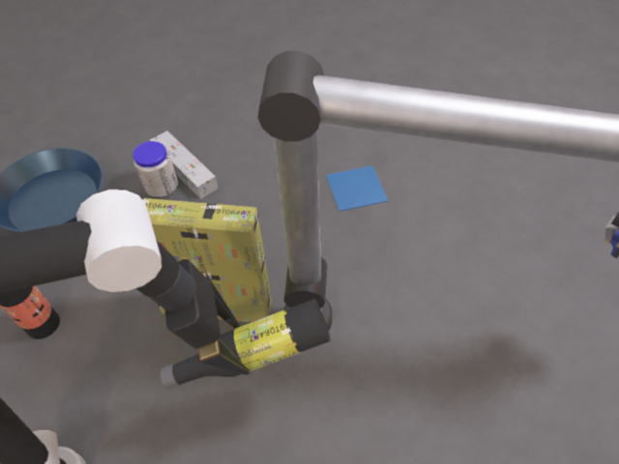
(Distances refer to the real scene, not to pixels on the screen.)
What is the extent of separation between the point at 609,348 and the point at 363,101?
680 mm

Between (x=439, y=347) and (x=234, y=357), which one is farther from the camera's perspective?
(x=439, y=347)

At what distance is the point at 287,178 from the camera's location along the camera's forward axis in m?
0.64

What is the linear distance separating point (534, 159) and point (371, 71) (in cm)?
48.3

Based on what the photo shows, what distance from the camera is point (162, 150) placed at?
1104mm

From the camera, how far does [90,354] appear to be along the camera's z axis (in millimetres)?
942

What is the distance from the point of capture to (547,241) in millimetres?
1064

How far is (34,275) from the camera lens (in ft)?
1.45

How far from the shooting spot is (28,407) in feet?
2.91

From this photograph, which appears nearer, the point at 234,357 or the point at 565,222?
the point at 234,357

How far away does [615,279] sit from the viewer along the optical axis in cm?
100.5

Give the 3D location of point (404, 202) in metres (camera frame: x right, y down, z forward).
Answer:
(0.202, -0.063, 1.137)

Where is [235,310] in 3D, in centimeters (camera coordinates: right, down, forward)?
(-13.0, 13.9, 94.3)

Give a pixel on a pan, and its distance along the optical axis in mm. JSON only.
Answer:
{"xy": [47, 188], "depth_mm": 1184}

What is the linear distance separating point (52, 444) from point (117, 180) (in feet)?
2.02

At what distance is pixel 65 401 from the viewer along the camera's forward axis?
0.89 m

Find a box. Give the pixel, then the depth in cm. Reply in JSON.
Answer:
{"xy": [188, 166], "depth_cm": 116.5}

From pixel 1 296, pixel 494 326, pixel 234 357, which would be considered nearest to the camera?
pixel 234 357

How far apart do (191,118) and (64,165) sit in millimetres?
313
